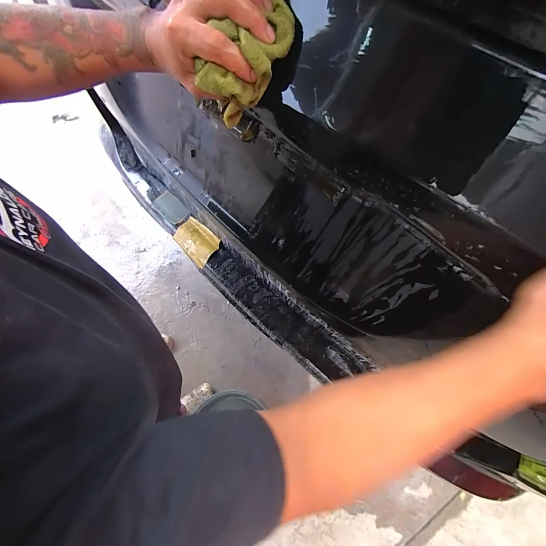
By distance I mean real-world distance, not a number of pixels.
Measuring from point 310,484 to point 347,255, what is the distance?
0.276 m

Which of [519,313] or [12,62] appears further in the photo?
[12,62]

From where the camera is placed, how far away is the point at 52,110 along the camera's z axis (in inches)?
66.92

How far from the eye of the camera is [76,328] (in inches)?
7.94

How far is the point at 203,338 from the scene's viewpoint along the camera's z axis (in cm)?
131.8

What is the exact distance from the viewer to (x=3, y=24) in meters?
0.259

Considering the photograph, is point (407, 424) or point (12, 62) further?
point (12, 62)

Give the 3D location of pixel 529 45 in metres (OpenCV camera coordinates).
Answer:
(0.169, -0.150, 0.176)

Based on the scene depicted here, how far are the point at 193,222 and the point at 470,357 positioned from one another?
2.397 ft

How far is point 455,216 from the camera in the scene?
0.236 m

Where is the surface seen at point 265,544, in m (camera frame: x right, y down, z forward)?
(-0.027, 1.042, 1.024)

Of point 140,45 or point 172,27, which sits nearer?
point 172,27

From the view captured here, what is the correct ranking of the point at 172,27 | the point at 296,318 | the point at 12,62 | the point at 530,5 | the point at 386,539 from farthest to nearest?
the point at 386,539 > the point at 296,318 > the point at 12,62 > the point at 172,27 > the point at 530,5

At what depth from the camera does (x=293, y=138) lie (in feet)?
0.966

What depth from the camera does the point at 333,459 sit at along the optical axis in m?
0.206

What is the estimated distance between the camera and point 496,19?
0.176 metres

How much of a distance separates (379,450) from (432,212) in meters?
0.206

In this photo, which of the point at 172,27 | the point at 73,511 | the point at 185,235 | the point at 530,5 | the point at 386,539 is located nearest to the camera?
the point at 73,511

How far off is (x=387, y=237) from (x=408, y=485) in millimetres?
1297

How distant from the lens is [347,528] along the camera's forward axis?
42.02 inches

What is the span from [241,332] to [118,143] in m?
0.930

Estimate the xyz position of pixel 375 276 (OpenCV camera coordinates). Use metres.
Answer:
(0.144, 0.005, 0.373)

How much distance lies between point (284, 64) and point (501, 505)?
1.722 m
